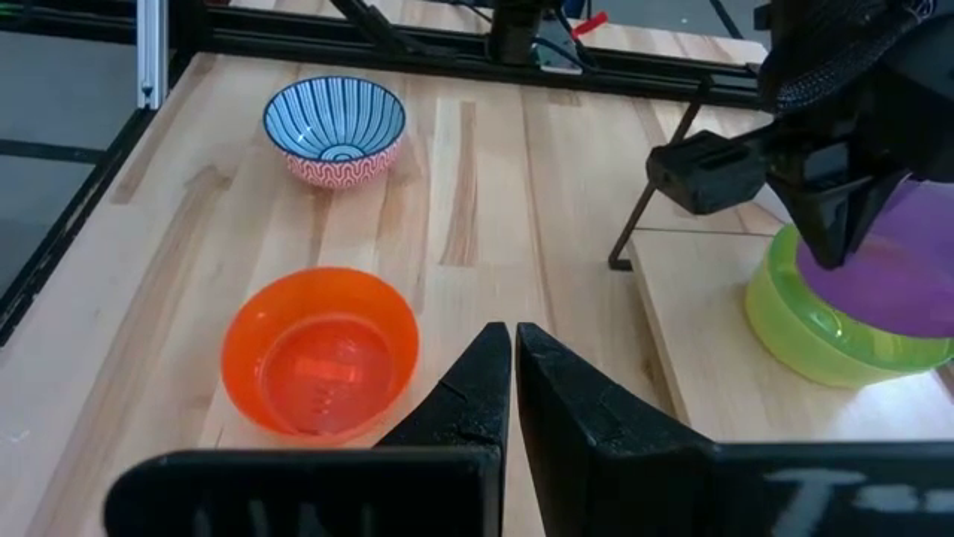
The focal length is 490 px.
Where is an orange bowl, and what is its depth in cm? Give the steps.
Position in the image: (319, 351)
Endpoints: (228, 328), (410, 375)
Size in the image = √((410 - 228)² + (375 - 328)²) = 188 px
Physical size ≈ 11.8 cm
Distance = focal length × physical size / size in the image = 490 × 11.8 / 188 = 30.8 cm
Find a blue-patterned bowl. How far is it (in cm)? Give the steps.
Position in the image: (333, 114)
Endpoints: (267, 132), (401, 132)
Size in the image = 401 - 267 = 134 px
Physical size ≈ 11.4 cm
Distance = focal length × physical size / size in the image = 490 × 11.4 / 134 = 41.7 cm
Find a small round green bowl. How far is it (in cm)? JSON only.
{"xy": [850, 355], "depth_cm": 28.5}
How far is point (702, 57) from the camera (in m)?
0.67
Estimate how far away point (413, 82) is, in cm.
56.0
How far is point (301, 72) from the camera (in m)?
0.55
